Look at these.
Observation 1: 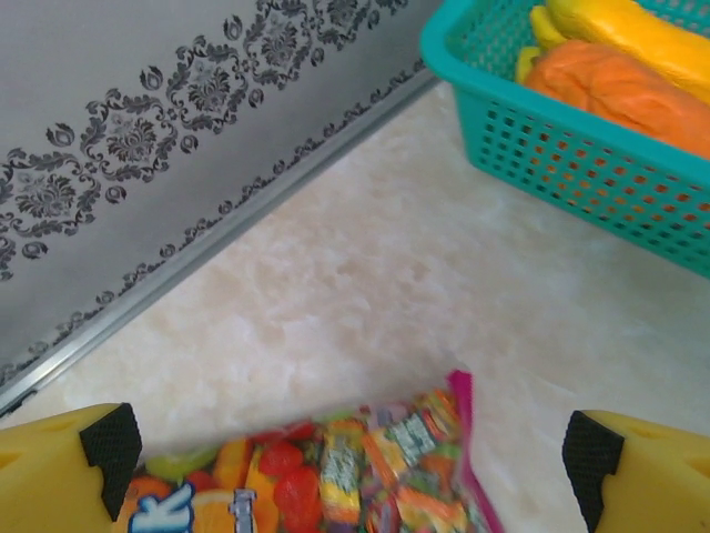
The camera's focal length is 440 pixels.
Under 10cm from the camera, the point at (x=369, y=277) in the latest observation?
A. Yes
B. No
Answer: B
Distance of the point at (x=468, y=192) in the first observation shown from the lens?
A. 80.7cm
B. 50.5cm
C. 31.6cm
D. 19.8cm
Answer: C
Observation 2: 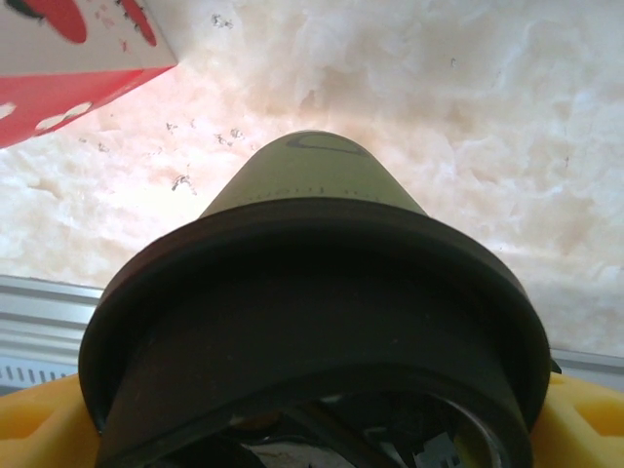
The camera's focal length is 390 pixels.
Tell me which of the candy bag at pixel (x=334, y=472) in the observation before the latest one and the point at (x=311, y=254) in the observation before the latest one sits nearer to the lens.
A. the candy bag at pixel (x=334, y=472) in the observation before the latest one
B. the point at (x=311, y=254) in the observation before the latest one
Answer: A
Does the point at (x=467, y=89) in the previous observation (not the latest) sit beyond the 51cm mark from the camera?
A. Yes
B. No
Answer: B
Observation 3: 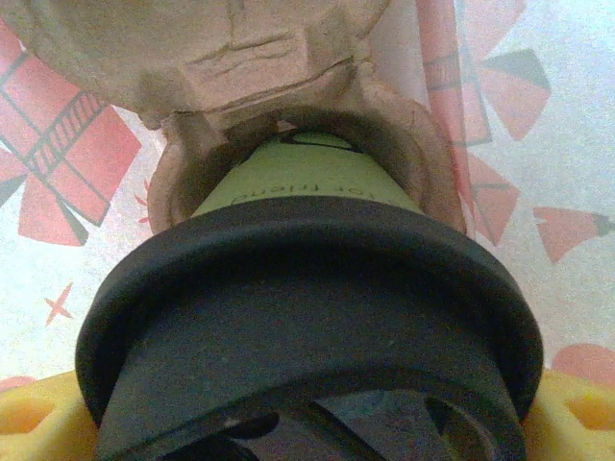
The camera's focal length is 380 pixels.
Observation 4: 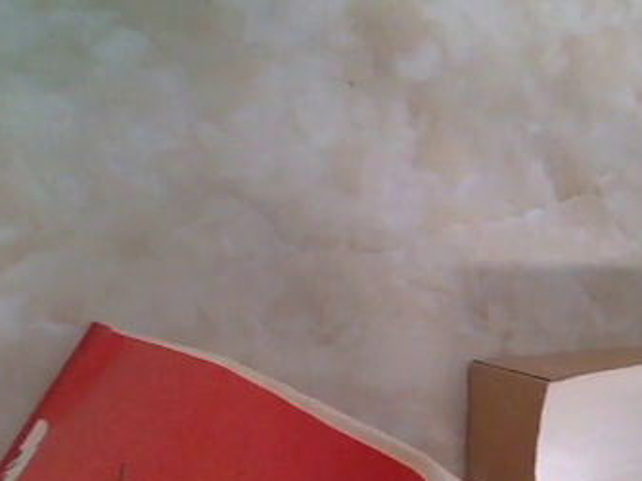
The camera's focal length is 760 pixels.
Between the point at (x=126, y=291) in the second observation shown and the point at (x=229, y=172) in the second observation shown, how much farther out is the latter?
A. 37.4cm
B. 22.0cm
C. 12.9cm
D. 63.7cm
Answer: B
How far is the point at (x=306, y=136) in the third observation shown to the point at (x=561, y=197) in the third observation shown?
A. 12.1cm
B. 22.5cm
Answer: A
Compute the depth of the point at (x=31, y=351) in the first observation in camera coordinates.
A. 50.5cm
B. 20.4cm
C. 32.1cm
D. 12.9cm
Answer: C
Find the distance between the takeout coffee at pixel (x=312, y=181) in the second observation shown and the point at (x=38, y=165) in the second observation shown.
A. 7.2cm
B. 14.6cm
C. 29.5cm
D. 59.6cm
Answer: C
